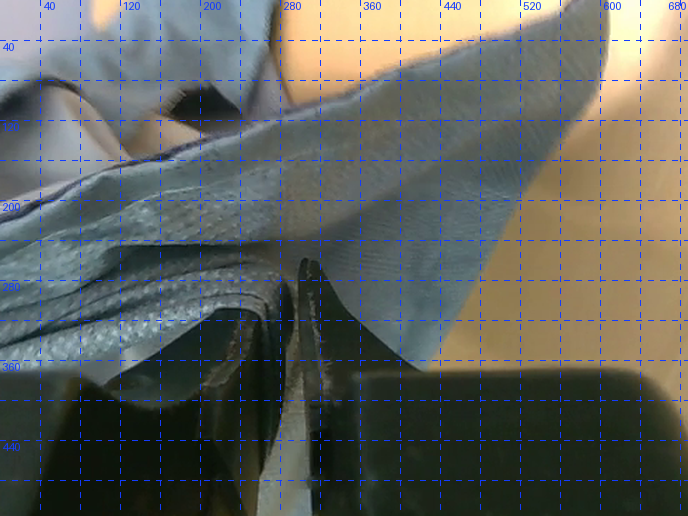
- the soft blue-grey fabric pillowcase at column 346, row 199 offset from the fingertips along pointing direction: 2.1 cm
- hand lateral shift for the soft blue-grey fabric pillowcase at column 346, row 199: right 1.7 cm
